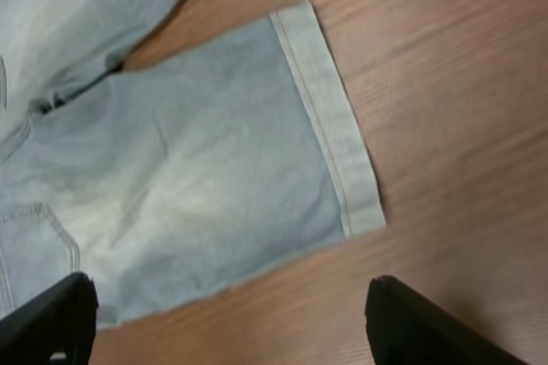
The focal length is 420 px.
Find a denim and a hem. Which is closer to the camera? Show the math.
Denim: pixel (161, 178), depth ≈ 40.9 cm
Hem: pixel (317, 78), depth ≈ 34.6 cm
Compare the depths: 34.6 < 40.9
Closer to the camera: hem
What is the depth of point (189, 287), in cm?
40.2
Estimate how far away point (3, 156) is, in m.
0.487
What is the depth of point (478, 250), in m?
0.310
